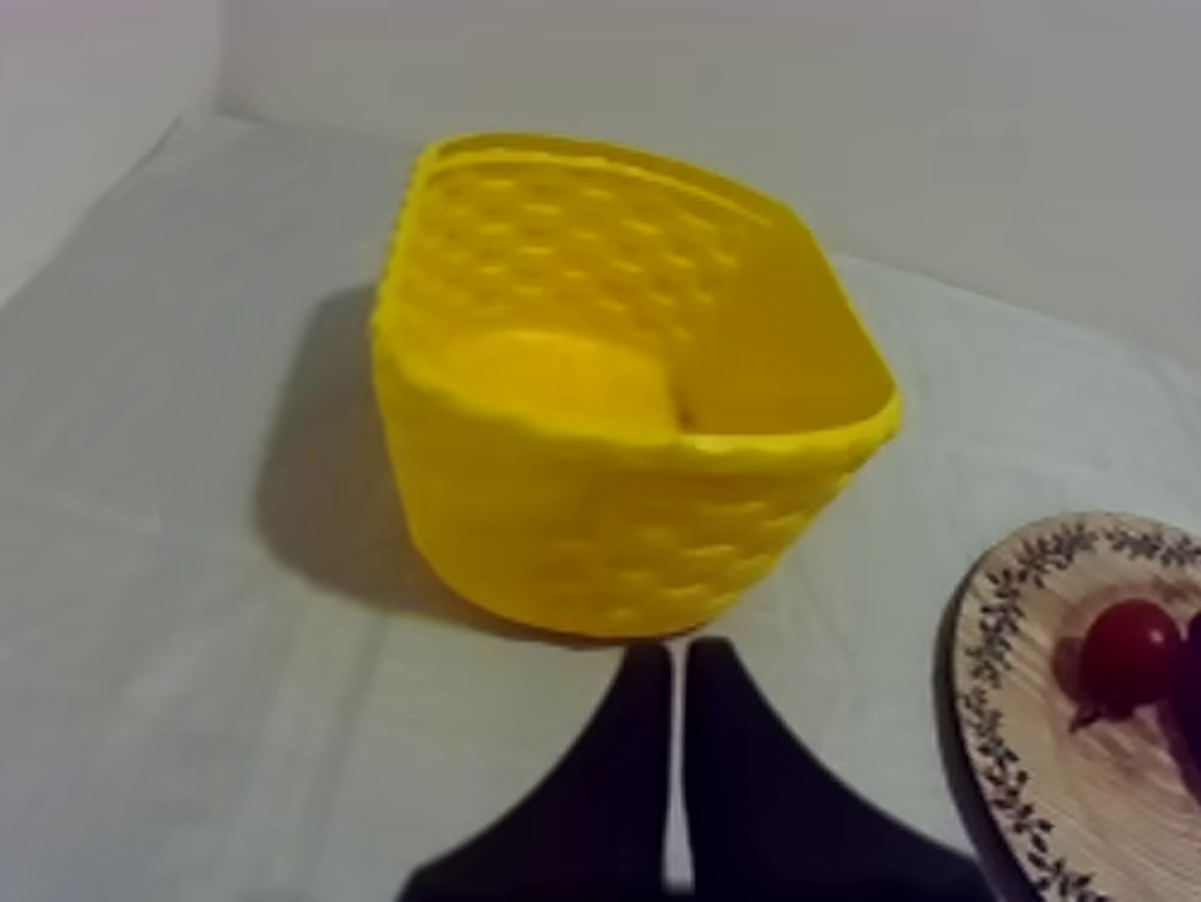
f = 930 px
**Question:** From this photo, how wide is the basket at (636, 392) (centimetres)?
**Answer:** ~16.5 centimetres

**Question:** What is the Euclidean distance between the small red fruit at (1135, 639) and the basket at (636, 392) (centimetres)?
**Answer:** ~27.8 centimetres

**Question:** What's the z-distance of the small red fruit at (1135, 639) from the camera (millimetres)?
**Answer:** ~372 millimetres

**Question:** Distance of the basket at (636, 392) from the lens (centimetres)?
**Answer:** ~48.6 centimetres

